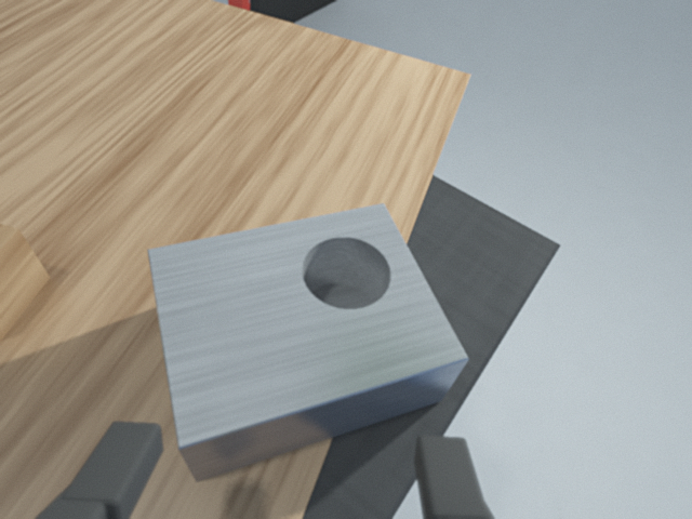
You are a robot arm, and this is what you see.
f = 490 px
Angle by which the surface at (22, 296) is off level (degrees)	90 degrees
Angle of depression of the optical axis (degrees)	52 degrees
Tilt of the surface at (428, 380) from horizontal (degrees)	90 degrees
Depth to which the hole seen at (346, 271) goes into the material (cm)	3.1 cm
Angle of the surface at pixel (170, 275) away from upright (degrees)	90 degrees
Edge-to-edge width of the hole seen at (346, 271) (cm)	3.1 cm
